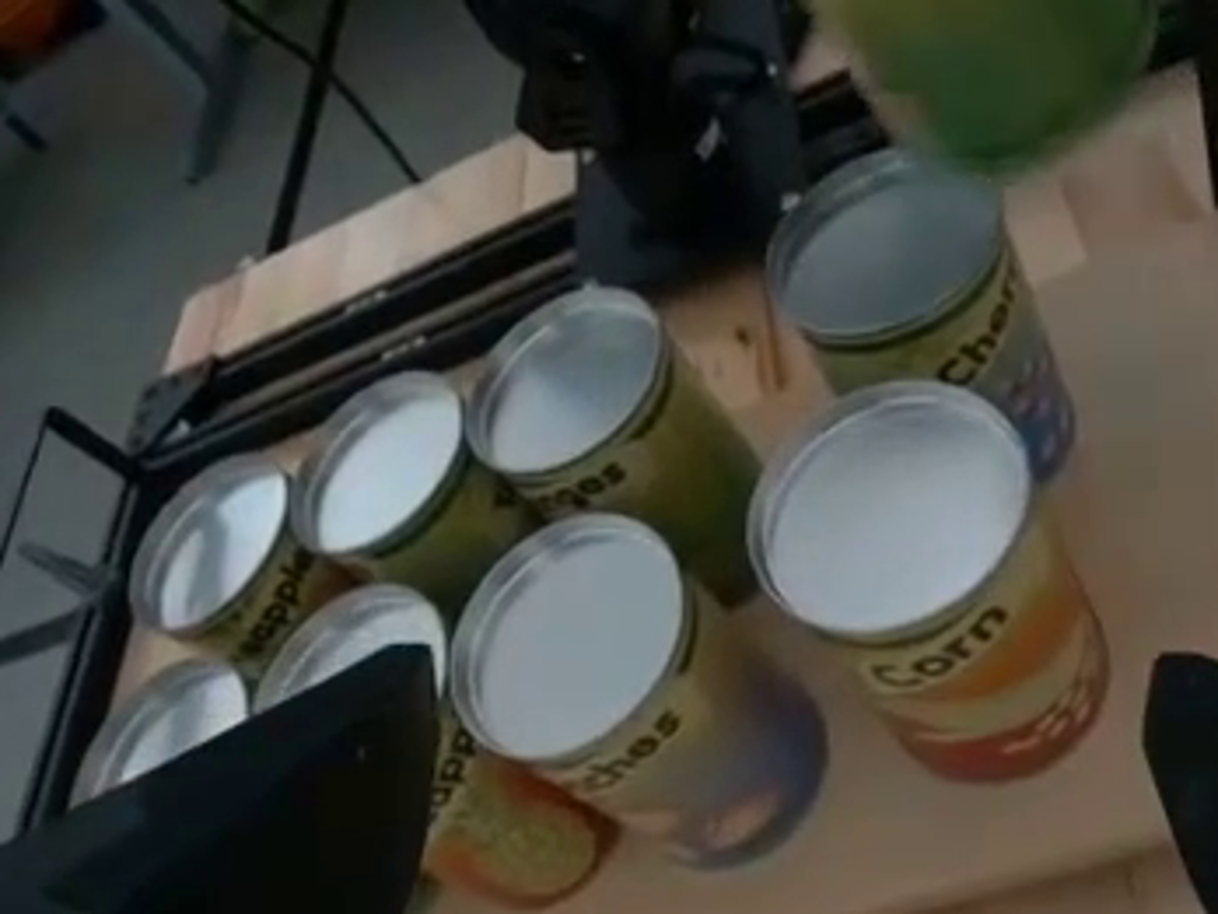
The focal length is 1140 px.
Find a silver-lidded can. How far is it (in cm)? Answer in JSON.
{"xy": [894, 274], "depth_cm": 30.5}
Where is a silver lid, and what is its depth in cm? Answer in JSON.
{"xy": [565, 639], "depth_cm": 28.7}
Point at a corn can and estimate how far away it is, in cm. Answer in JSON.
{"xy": [908, 555], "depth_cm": 25.5}
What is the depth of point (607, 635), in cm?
28.0
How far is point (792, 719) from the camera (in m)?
0.323
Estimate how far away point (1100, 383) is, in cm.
37.1
